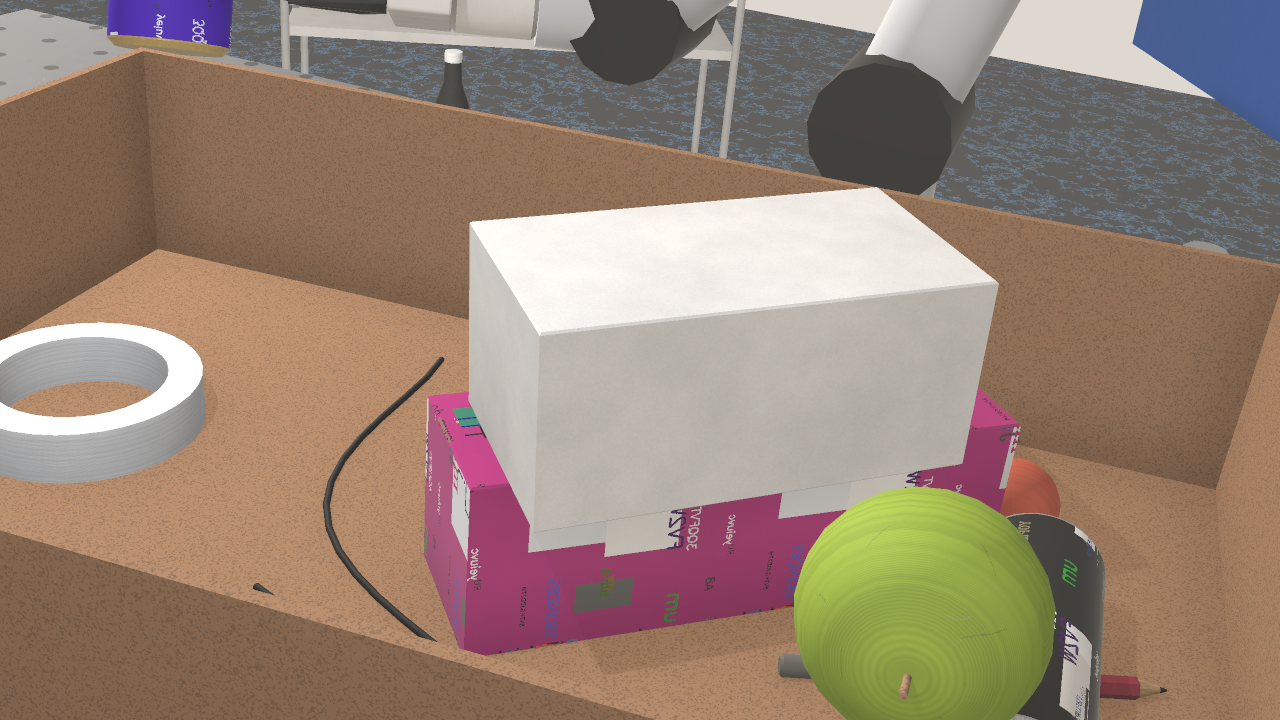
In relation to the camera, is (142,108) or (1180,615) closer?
(1180,615)

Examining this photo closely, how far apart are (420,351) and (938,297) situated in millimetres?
336

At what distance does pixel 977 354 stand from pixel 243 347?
0.39m

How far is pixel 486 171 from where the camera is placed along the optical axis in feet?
2.44

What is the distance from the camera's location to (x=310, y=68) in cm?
405.8

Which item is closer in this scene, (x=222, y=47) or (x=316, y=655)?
(x=316, y=655)

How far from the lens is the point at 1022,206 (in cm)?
356.7

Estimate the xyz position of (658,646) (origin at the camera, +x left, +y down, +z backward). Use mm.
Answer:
(-7, 110, -551)

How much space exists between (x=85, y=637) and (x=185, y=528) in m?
0.20

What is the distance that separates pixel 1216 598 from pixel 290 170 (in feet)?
1.68

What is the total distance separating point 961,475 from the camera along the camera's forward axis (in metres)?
0.58

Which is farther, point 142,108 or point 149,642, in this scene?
point 142,108

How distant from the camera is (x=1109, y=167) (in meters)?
3.90

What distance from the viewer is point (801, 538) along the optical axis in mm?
563

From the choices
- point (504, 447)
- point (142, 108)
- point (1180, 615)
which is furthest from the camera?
point (142, 108)

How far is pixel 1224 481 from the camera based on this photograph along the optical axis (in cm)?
67.5

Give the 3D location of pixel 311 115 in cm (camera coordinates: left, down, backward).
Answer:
(17.5, -13.0, -76.2)

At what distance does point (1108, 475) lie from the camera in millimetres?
697

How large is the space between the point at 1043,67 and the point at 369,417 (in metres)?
4.48

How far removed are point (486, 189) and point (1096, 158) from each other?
3.52m

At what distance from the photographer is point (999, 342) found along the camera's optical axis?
696mm

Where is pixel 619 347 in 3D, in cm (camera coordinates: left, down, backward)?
(0.7, -0.4, -45.5)

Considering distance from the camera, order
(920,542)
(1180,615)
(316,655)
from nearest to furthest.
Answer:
1. (316,655)
2. (920,542)
3. (1180,615)
